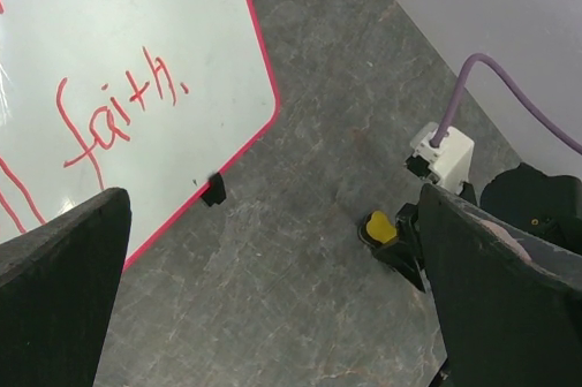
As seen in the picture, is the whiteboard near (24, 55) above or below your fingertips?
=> Above.
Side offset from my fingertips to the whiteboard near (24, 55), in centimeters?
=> Left 16.4 centimeters.
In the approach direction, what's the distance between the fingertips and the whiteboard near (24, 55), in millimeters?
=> About 168 millimeters.
